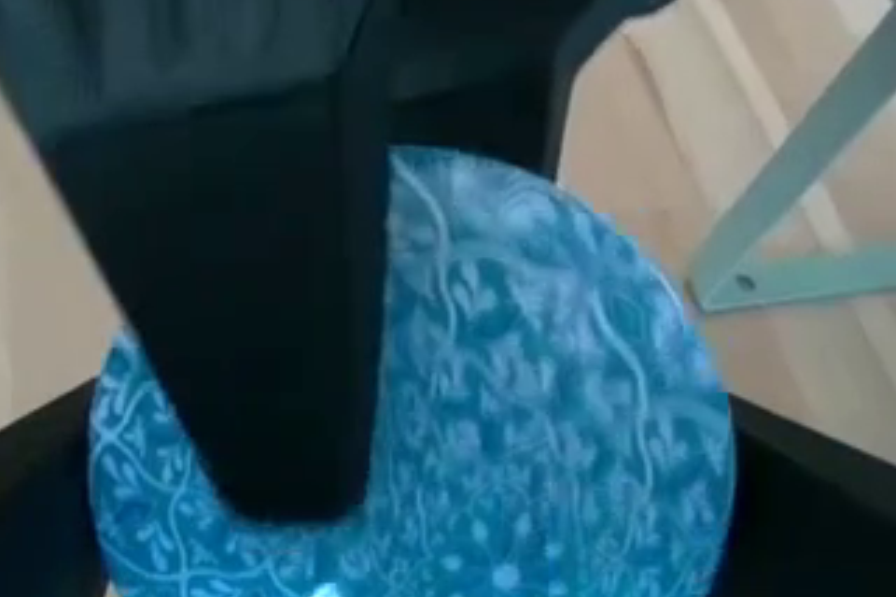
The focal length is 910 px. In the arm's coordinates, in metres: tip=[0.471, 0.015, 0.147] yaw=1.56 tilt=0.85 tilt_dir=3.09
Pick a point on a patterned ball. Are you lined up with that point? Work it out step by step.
Patterned ball: at (441, 463)
Spot straight below the gripper: (408, 418)
Offset right in the image ≈ -0.001 m
Offset up in the image ≈ -0.011 m
Image right, in the arm's axes = (cos(yaw), sin(yaw)) = (cos(1.56), sin(1.56)) = (0.011, 1.000)
Image up, in the arm's axes = (-sin(yaw), cos(yaw)) = (-1.000, 0.011)
Move = offset right × image right + offset up × image up = -0.001 × (0.011, 1.000) + (-0.011) × (-1.000, 0.011) = (0.011, -0.001) m
New position = tip + move = (0.471, 0.015) + (0.011, -0.001) = (0.482, 0.014) m
Distance to move = √(0.011² + (-0.001)²) = 0.011 m
Lined up (within 0.02 m)? 0.011 < 0.02, so yes
